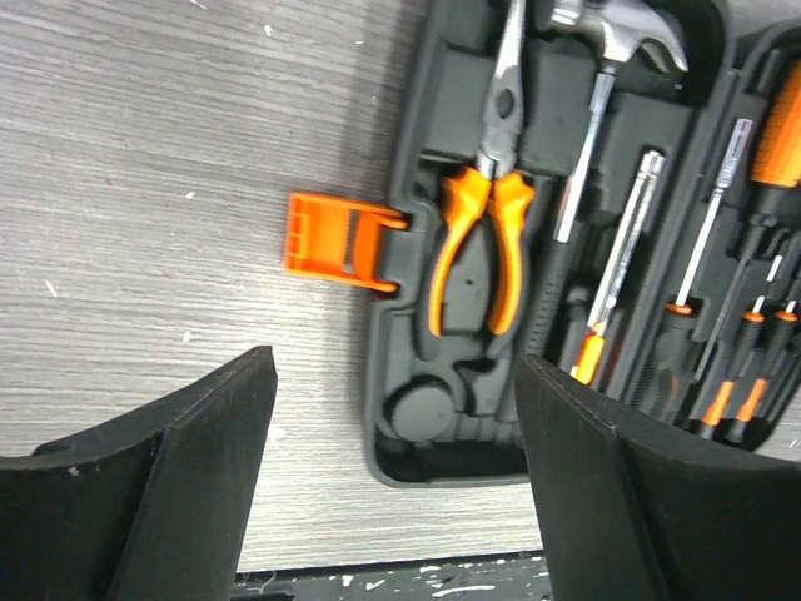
(1) Does the small screwdriver at (749, 331) lie closer than 13 cm to the tips of the claw?
Solution: No.
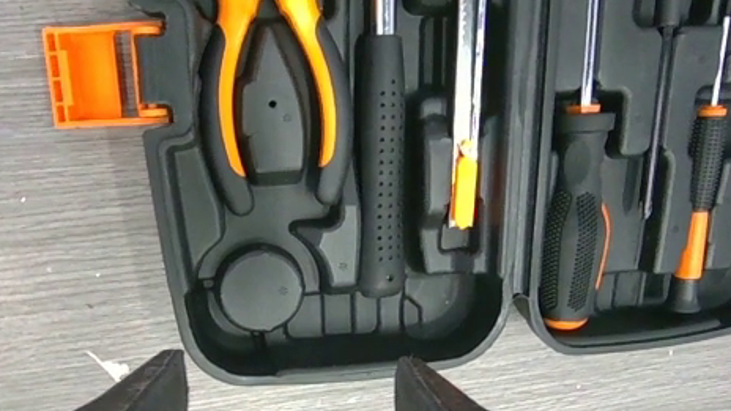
(2) Does the tool case at (271, 307) lie closer than 8 cm to the tips of the claw?
Solution: No.
